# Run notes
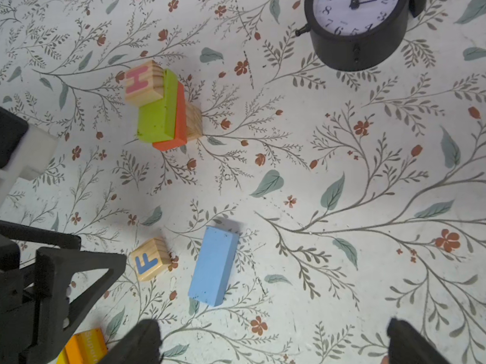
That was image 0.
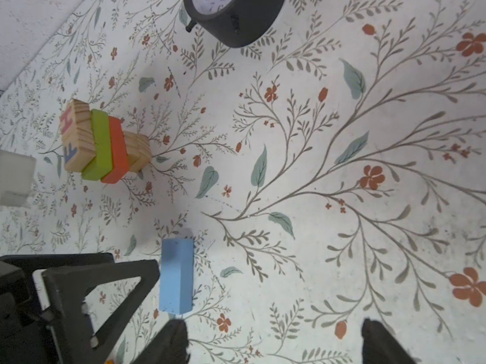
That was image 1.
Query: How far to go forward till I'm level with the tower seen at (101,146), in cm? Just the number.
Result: 19.9
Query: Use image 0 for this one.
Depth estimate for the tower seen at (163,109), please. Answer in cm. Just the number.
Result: 25.4
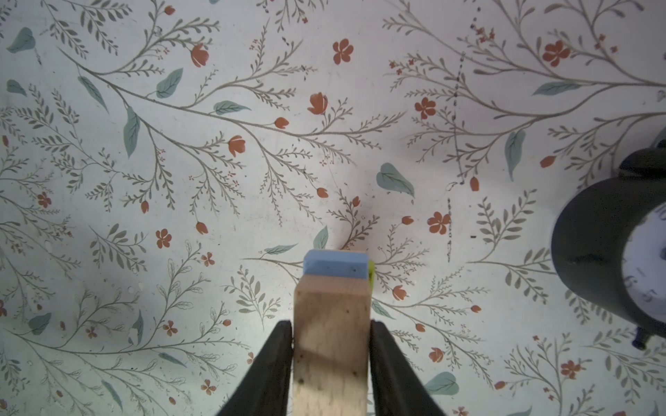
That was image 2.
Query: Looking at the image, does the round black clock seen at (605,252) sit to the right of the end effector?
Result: yes
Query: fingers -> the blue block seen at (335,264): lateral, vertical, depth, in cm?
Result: 0.3 to the right, 1.9 up, 1.9 forward
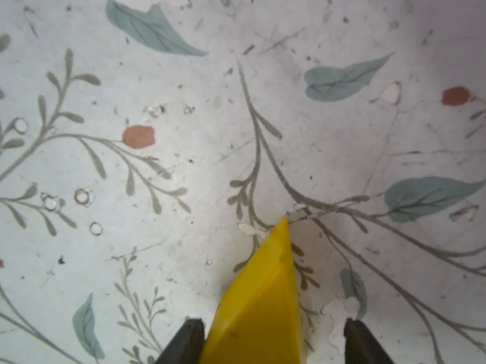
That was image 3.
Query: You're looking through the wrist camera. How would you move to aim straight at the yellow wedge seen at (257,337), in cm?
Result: 0.4 to the left, 1.6 up
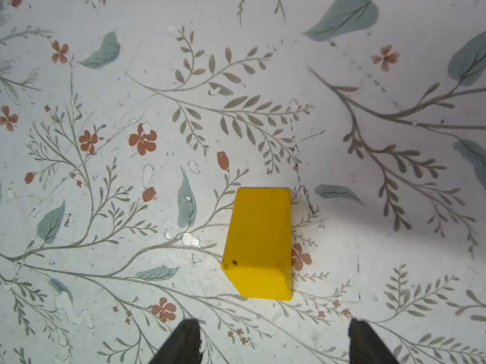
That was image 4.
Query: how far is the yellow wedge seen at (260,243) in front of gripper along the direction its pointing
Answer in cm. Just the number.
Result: 4.4
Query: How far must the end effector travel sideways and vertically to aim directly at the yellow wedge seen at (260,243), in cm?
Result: 0.5 to the left, 0.0 up
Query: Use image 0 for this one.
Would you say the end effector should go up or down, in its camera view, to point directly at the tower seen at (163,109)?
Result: up
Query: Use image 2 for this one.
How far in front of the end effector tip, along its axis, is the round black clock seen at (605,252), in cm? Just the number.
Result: 4.4
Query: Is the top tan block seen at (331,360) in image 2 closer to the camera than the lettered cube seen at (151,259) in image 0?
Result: yes
